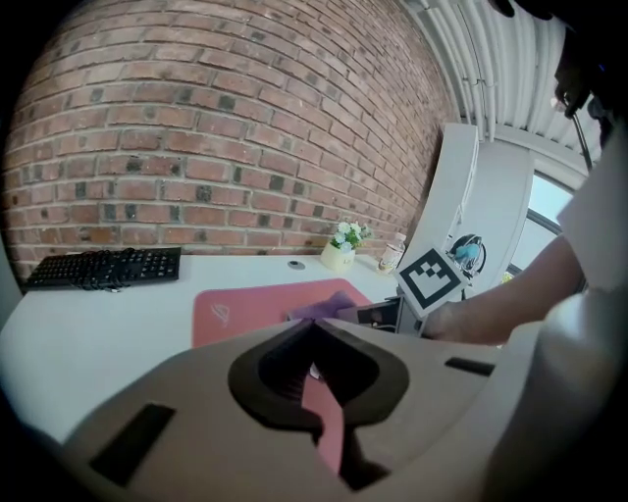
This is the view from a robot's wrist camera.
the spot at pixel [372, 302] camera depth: 376 millimetres
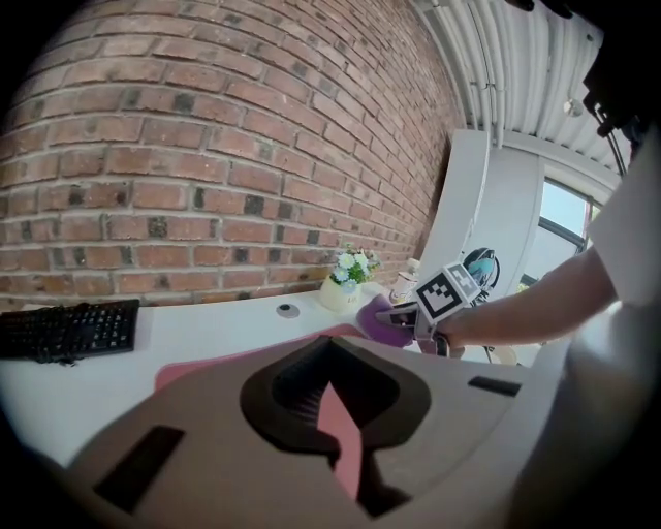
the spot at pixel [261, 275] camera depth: 388 millimetres
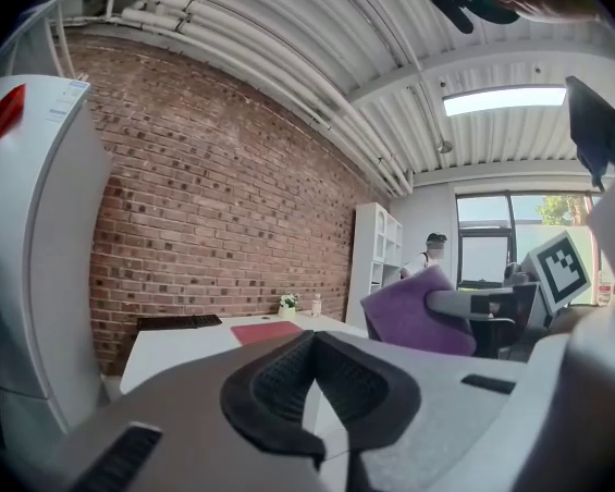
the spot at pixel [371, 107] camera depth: 1470 millimetres
